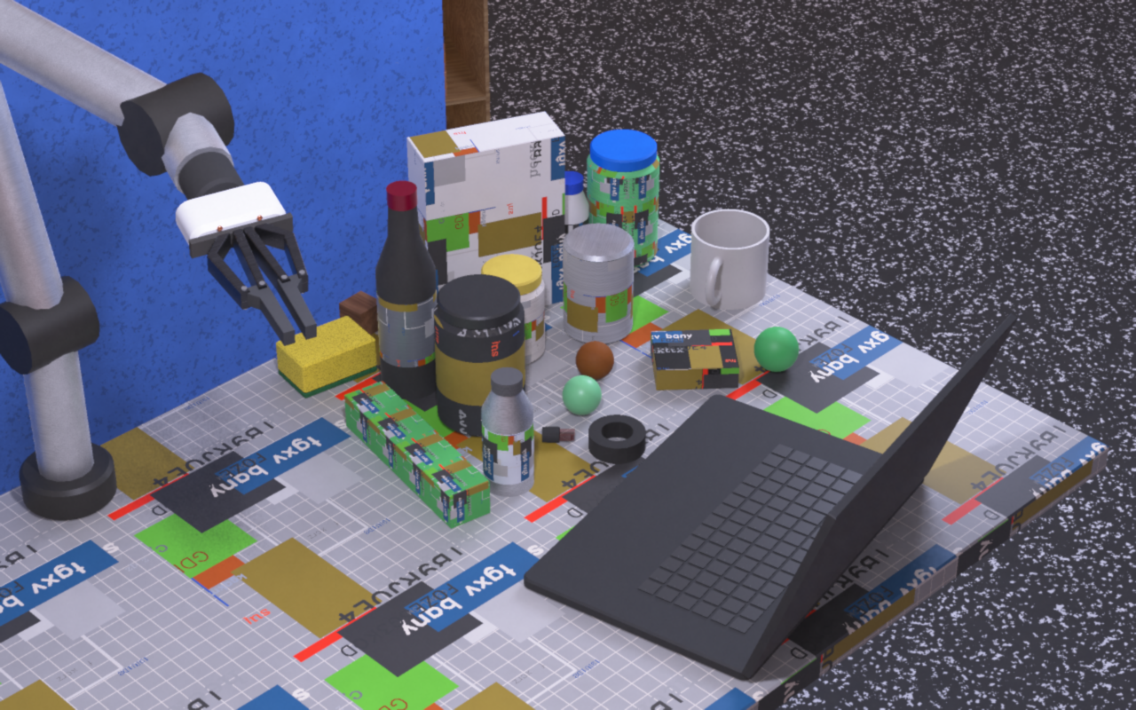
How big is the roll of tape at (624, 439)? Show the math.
True span ≈ 5.6 cm
Edges: (588, 439), (645, 439)
Span in the image = 645 − 588 = 57 px
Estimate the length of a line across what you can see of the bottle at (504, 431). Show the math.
True span ≈ 4.8 cm
Edges: (481, 432), (532, 431)
Span in the image = √((532 − 481)² + (432 − 431)²) = 51 px
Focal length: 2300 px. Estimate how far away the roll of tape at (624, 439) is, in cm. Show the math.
Distance = focal length × true span ÷ span in the image = 2300 × 5.6 ÷ 57 = 226.0 cm
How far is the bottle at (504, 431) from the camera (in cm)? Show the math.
Distance = focal length × true span ÷ span in the image = 2300 × 4.8 ÷ 51 = 216.5 cm
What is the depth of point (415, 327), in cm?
229.6
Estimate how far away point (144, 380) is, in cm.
269.5
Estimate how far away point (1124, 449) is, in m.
3.63
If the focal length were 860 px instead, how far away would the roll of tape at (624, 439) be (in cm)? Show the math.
Distance = focal length × true span ÷ span in the image = 860 × 5.6 ÷ 57 = 84.5 cm
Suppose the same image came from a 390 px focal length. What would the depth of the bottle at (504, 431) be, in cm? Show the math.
Distance = focal length × true span ÷ span in the image = 390 × 4.8 ÷ 51 = 36.7 cm
